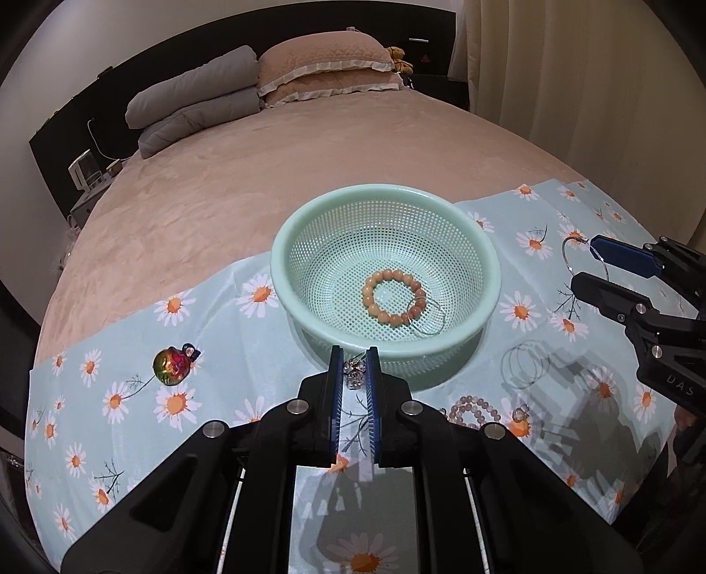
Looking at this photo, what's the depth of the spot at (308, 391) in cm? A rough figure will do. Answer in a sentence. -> The depth is 8 cm.
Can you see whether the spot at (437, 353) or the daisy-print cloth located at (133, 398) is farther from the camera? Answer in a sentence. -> The daisy-print cloth located at (133, 398) is further away.
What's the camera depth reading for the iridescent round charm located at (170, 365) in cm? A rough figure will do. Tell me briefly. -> 23 cm, roughly.
